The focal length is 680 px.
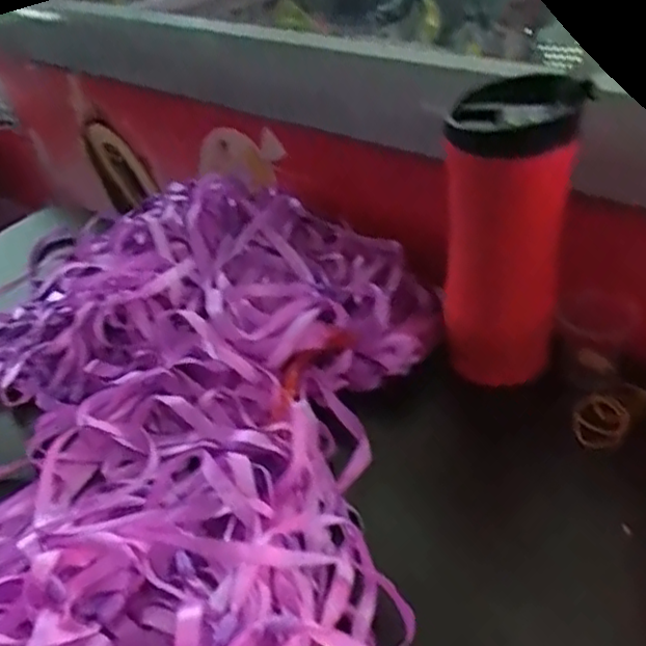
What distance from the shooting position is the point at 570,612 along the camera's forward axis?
1.684 ft

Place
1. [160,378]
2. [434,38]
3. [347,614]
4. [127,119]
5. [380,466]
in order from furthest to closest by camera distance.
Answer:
[434,38] > [127,119] > [380,466] > [160,378] > [347,614]

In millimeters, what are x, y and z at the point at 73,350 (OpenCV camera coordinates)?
(-191, 21, 523)

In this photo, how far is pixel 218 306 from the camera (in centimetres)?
49.2

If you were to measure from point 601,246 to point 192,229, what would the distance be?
31.5cm

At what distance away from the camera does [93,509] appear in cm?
41.1

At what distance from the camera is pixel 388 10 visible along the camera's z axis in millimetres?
1303

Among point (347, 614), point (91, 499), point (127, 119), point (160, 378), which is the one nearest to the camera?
point (347, 614)

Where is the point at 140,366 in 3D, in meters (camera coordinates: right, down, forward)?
(-0.131, 0.031, 0.492)

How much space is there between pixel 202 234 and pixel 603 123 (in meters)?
0.316

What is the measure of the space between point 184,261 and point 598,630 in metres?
0.420

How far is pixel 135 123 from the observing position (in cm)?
83.1

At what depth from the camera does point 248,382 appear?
1.539 ft

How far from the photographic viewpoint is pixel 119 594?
0.348 meters

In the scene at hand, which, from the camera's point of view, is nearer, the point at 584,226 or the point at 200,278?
the point at 584,226

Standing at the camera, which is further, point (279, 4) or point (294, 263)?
point (279, 4)

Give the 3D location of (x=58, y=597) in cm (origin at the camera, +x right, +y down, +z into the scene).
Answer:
(-12.9, 13.4, 33.4)

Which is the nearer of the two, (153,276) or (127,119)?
(153,276)

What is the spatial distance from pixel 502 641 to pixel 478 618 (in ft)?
0.077

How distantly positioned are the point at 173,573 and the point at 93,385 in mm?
182

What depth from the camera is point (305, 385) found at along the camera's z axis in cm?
46.4

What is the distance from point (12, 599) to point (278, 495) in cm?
14.5

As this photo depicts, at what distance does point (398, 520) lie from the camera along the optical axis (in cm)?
53.0
